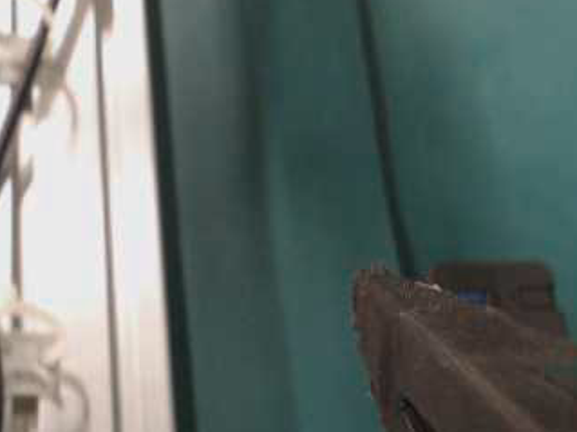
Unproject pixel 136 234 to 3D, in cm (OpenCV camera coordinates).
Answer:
(-5.3, 0.6, 40.7)

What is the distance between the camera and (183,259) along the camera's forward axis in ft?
1.357

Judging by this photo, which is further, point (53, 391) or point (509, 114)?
point (509, 114)

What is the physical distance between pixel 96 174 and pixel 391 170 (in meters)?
0.111

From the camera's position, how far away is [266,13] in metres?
0.475

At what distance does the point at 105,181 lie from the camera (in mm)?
417

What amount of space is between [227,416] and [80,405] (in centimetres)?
5.0

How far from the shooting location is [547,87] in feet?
1.569

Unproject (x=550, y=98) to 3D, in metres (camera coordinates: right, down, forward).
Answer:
(0.103, -0.046, 0.476)

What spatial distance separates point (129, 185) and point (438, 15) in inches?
6.07

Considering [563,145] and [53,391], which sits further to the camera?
[563,145]

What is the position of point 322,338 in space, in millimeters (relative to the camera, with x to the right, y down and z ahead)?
(12, 42, 407)

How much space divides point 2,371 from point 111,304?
44 mm

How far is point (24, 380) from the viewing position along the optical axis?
36.8 centimetres

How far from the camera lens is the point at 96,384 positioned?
37.3cm

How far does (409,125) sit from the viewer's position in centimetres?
45.9

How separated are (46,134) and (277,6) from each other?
0.377 ft

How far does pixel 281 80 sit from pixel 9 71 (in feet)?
0.342

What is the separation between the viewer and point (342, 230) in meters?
0.430

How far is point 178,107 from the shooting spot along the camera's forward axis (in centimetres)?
44.6

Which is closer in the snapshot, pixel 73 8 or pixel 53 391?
pixel 53 391
